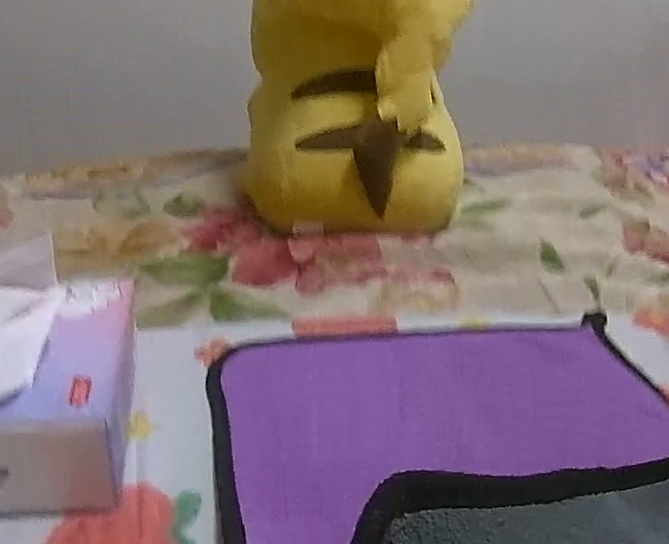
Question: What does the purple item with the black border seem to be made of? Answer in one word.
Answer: Fabric

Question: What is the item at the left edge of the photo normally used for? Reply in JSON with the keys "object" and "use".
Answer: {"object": "tissue box", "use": "holding and dispensing tissues"}

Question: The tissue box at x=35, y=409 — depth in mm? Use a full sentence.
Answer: Looking through the camera, the tissue box at x=35, y=409 is about 283 mm away.

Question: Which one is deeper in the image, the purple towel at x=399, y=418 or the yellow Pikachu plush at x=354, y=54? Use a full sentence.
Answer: Seen from the camera, of the yellow Pikachu plush at x=354, y=54 and the purple towel at x=399, y=418 the further one is the yellow Pikachu plush.

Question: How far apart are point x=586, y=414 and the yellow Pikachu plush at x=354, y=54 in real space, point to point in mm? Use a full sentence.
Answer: A straight line from point x=586, y=414 to the yellow Pikachu plush at x=354, y=54 would be 429 mm long.

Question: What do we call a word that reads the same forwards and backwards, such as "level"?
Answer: A word that reads the same in both directions is called a palindrome.

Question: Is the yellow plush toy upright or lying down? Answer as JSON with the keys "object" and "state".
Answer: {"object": "yellow plush toy", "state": "upright"}

